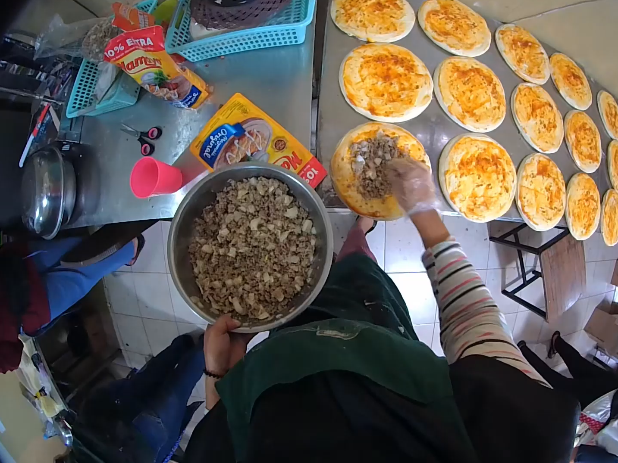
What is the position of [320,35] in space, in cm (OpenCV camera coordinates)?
(0.6, -45.5, 49.2)

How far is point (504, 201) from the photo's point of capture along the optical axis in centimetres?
48.1

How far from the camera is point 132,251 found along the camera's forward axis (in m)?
1.215

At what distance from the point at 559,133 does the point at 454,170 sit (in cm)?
40.0

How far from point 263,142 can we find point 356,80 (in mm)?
228

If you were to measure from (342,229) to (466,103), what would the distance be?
83.0 cm

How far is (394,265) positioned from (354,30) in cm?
106.0

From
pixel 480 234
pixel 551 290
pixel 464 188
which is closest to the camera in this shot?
pixel 464 188

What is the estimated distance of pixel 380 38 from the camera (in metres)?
0.461

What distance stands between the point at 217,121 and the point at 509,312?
5.483ft

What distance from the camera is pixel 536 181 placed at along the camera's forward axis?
46.2cm

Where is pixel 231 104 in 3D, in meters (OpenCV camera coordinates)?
(-0.163, -0.255, 0.475)

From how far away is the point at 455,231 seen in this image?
1180 mm

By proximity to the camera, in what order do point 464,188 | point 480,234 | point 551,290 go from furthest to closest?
1. point 480,234
2. point 551,290
3. point 464,188

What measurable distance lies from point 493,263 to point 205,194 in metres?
1.383

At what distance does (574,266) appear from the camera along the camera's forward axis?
27.14 inches

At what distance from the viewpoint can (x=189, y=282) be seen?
0.404 meters

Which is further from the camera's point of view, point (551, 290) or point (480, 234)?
point (480, 234)

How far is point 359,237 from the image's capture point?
39.47 inches

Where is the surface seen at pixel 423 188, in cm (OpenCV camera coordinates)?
(18.5, -7.3, 40.1)

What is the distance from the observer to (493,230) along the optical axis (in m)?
1.153
